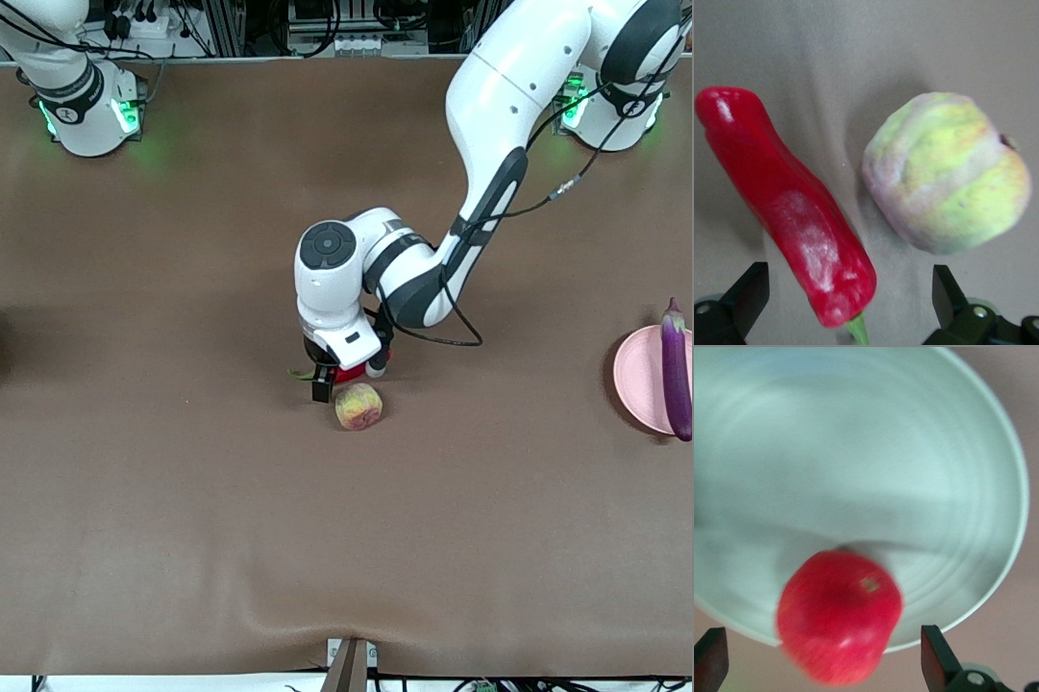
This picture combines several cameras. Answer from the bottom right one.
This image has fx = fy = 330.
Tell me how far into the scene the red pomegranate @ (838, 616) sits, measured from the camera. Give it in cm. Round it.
16 centimetres
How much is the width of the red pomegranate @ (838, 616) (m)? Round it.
0.06 metres
